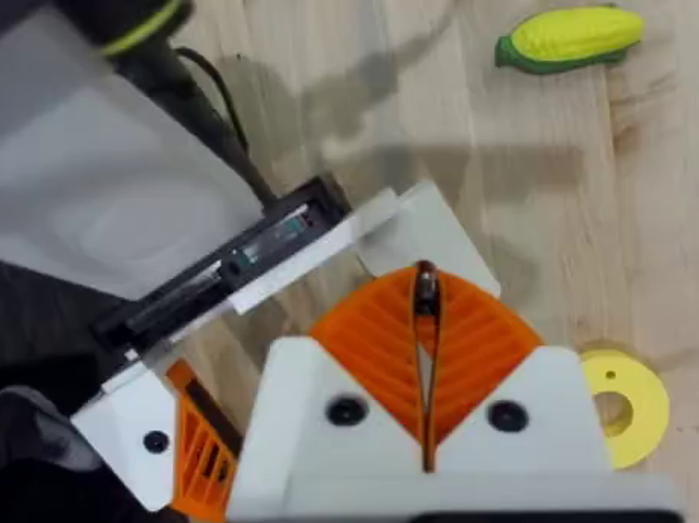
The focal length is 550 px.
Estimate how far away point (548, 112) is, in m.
0.37
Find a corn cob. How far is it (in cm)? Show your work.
Pixel: (570, 37)
Opposite edges: (494, 51), (644, 26)
Span in the image = √((644 - 494)² + (51 - 26)²) = 152 px
Actual span ≈ 9.0 cm
Distance from the camera = focal length × actual span / span in the image = 550 × 9.0 / 152 = 32.6 cm
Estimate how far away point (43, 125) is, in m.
0.12
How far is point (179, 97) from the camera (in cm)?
19.9
